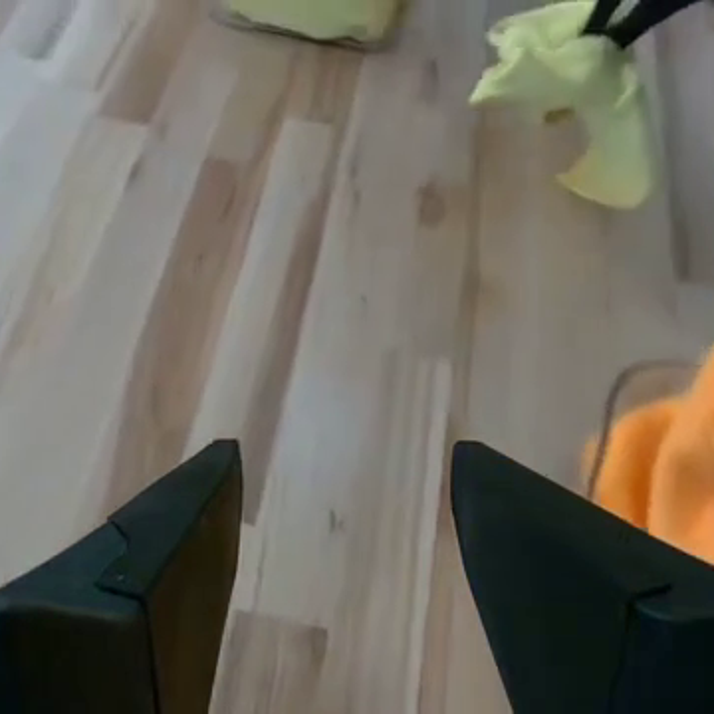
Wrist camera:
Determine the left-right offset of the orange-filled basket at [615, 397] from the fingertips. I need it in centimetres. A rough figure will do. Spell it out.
seventeen centimetres to the right
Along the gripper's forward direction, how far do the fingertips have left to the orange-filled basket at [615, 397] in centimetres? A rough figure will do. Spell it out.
twenty-four centimetres
